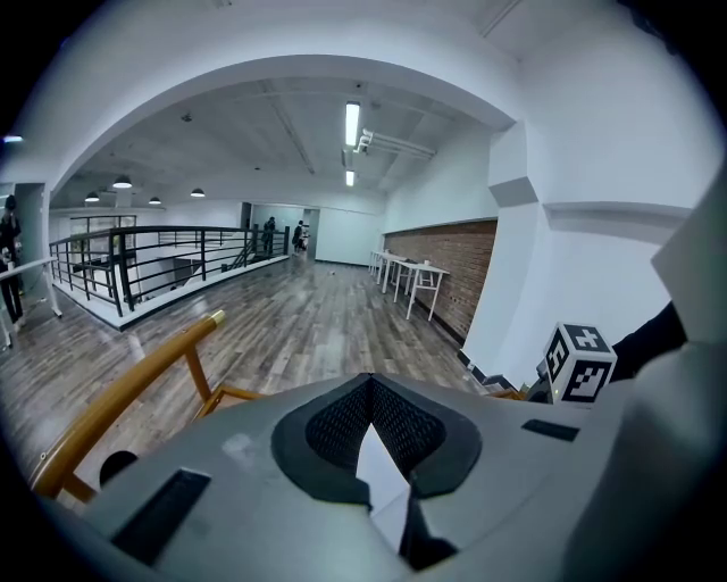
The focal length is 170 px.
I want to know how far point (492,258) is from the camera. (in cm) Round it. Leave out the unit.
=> 129
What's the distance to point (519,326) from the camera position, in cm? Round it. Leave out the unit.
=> 103
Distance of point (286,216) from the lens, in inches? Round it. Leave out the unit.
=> 198
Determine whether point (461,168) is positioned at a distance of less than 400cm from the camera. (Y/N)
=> Y
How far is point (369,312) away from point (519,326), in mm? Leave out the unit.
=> 1801
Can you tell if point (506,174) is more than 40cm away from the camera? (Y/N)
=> Y
